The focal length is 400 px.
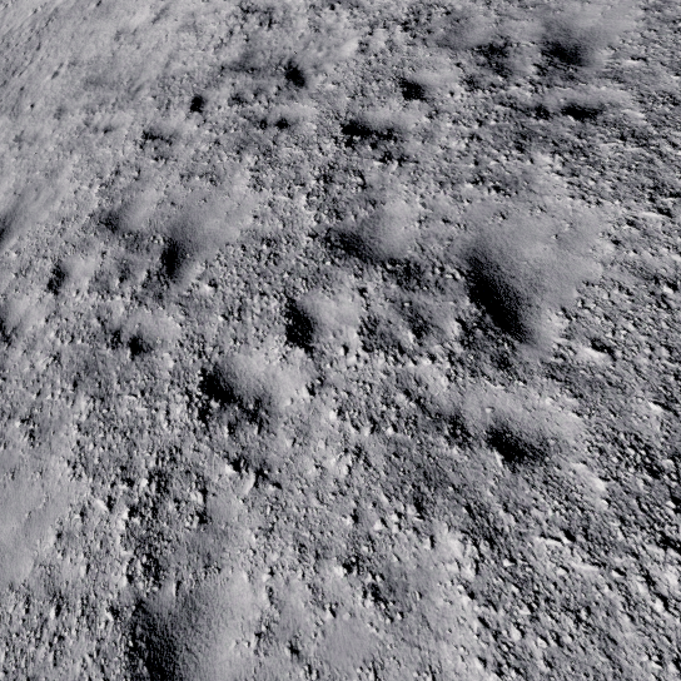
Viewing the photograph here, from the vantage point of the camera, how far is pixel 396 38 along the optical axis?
22.3 feet

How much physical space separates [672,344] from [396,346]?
2.18 m

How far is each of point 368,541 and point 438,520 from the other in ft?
1.80

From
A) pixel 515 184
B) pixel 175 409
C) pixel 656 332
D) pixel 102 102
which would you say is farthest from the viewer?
pixel 102 102

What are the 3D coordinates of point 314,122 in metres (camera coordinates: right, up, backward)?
(-0.39, 3.30, -6.20)

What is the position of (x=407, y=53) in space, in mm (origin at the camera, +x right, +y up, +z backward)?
(1061, 4526, -6461)

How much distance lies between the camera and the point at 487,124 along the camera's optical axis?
199 inches

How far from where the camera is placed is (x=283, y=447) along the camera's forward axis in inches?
140

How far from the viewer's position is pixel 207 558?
127 inches

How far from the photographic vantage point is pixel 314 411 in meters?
3.65

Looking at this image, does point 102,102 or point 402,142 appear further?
point 102,102

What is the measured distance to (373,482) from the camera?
125 inches

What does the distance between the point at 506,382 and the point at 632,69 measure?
4425 millimetres

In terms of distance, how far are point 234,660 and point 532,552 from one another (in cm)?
222

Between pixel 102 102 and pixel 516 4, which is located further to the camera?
pixel 102 102

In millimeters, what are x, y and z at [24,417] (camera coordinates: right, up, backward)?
(-3626, -892, -4641)

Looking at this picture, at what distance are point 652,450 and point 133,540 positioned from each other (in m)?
4.19

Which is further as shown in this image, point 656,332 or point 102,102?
point 102,102

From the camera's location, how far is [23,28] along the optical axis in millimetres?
13603

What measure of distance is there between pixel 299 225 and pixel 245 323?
1.48 meters

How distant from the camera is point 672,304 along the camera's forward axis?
3237 mm

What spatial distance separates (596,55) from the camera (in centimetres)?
514

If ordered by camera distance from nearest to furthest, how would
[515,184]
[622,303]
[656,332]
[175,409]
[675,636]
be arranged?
[675,636] → [656,332] → [622,303] → [175,409] → [515,184]
